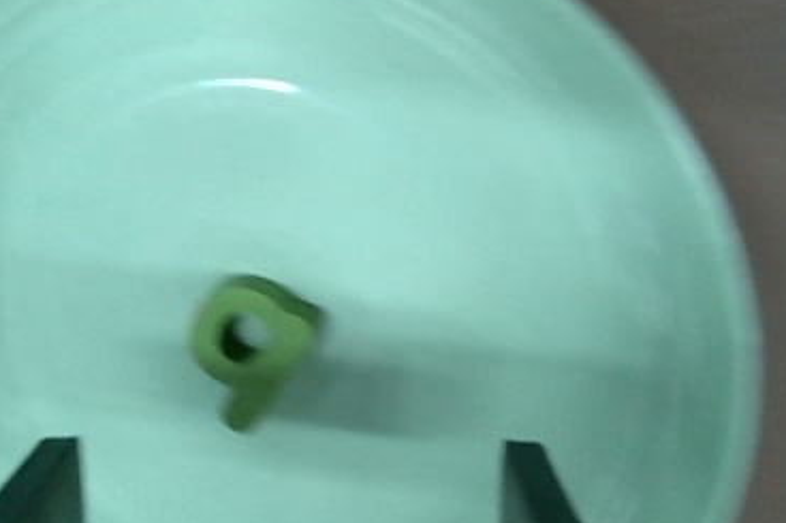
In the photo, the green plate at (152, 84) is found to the left of the gripper.
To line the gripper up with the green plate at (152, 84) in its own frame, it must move 82 millimetres up.
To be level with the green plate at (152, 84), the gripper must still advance 15 millimetres.
